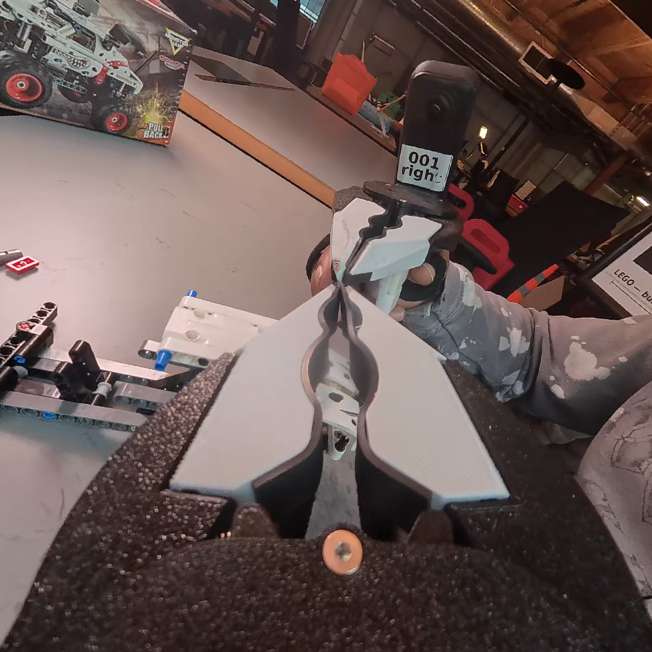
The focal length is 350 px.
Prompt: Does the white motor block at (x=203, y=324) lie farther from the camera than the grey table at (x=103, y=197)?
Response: no

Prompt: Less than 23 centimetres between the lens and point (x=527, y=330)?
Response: no

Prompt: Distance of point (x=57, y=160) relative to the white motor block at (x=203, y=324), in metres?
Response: 0.308 metres

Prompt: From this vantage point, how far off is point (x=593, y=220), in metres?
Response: 0.975 metres

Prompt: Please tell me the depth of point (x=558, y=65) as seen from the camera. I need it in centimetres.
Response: 309.2 centimetres

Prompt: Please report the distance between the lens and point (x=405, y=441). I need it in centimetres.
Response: 7.2 centimetres

